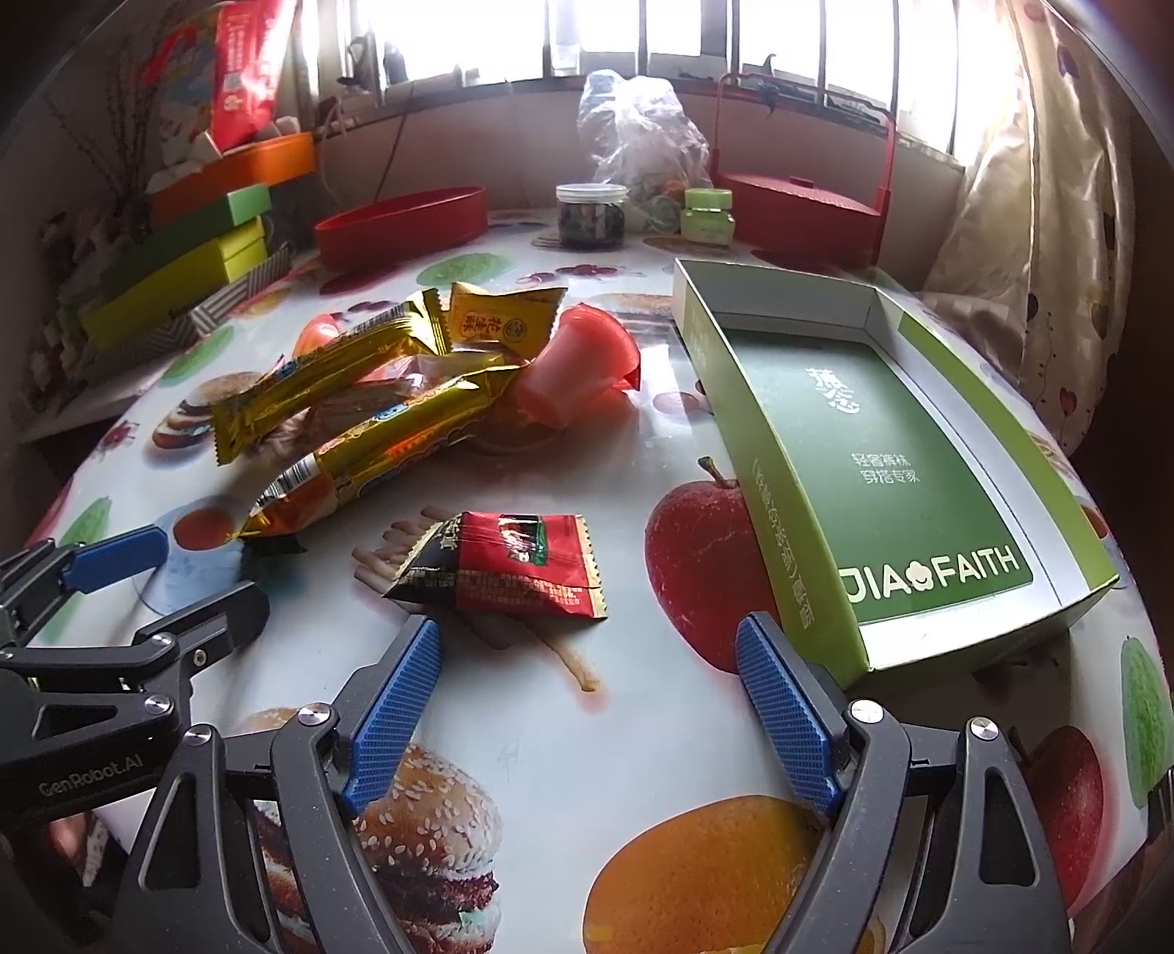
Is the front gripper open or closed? It's wide open.
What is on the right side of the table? It's an open, shallow green and white box with JIAFAITH printed inside.
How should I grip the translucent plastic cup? Gently, so it isn't crushed.
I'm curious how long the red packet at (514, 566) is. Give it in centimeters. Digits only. 5.8
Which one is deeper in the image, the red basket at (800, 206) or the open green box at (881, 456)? red basket
